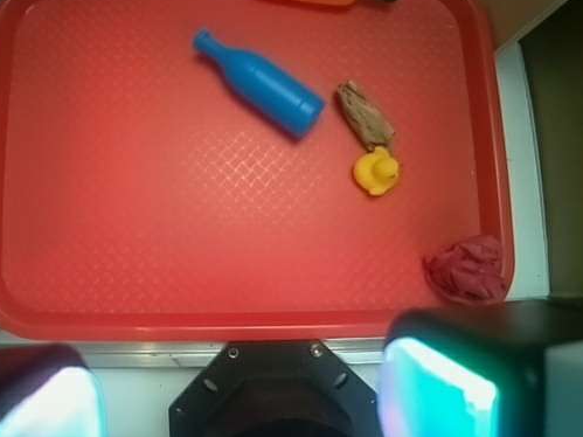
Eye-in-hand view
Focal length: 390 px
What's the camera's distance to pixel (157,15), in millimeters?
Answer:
304 mm
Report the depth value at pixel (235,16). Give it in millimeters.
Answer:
312 mm
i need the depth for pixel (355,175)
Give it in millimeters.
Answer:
298 mm
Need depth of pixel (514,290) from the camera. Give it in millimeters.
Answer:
323 mm
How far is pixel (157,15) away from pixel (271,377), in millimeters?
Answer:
296 mm
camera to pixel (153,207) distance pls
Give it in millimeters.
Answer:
285 mm
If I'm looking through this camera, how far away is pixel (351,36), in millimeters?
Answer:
323 mm
